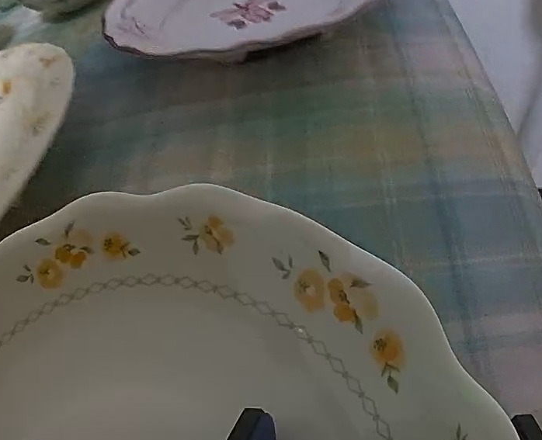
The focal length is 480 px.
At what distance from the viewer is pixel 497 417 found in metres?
0.083

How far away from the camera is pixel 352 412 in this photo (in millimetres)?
110

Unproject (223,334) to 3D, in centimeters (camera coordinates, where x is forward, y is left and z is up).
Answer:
(13.6, 1.4, -3.3)

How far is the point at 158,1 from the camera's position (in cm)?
30.0

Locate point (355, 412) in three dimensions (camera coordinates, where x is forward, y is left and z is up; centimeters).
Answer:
(11.0, -2.0, -4.7)

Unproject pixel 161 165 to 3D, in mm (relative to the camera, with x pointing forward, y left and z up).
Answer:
(223, 52, 26)

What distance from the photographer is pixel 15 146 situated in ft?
0.686

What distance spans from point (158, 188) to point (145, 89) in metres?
0.084

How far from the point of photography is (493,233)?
6.65 inches

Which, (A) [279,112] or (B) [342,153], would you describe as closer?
(B) [342,153]

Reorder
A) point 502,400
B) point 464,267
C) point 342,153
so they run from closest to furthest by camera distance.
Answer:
point 502,400
point 464,267
point 342,153

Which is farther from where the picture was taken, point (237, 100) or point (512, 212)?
point (237, 100)

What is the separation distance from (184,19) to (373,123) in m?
0.164

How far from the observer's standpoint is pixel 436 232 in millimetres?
174

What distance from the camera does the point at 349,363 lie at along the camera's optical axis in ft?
0.376

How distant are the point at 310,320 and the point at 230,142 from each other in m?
0.121

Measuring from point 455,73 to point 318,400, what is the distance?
0.617ft

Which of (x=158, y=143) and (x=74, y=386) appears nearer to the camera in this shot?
(x=74, y=386)

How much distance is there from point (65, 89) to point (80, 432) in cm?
16.7

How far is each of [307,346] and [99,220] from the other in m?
0.080

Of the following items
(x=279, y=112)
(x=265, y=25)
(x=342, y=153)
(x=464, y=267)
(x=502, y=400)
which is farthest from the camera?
(x=265, y=25)

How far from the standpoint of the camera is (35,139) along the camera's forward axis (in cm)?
20.5

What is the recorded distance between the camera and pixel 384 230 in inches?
7.01
